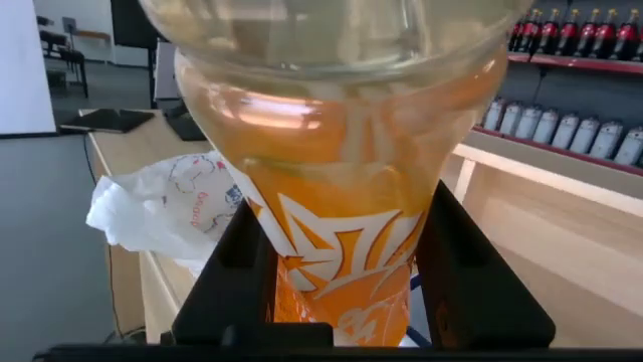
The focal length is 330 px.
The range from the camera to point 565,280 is 44.9 cm.
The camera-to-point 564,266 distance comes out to 45.0 cm.
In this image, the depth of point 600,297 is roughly 42.1 cm.
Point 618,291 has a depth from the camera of 40.9 cm.
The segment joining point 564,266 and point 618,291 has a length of 5.8 cm.
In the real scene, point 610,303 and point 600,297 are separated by 1.1 cm, point to point.
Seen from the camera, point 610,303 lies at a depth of 41.4 cm.
